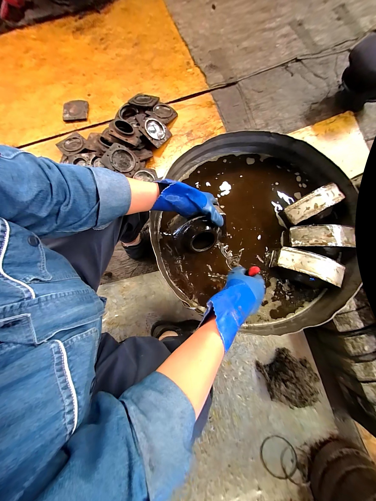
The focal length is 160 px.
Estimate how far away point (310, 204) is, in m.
0.431
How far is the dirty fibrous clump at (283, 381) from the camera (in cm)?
64.3
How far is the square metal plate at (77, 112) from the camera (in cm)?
97.7
